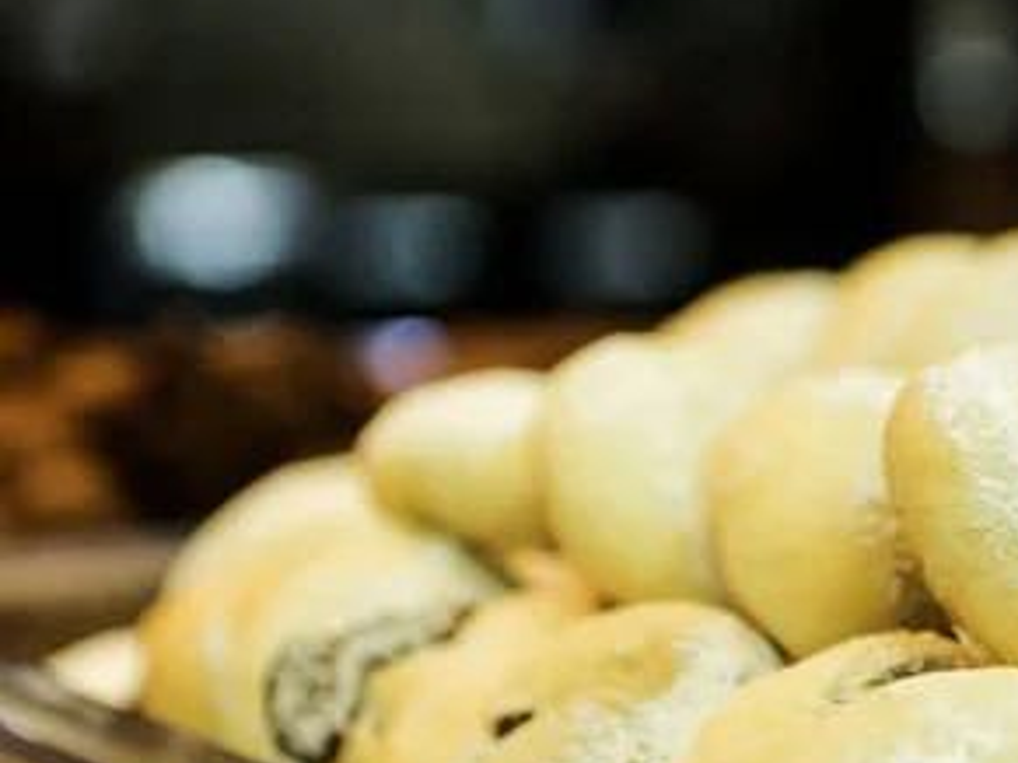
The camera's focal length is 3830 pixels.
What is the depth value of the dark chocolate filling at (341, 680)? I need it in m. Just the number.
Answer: 0.442
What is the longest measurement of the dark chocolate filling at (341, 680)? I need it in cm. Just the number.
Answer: 2.5
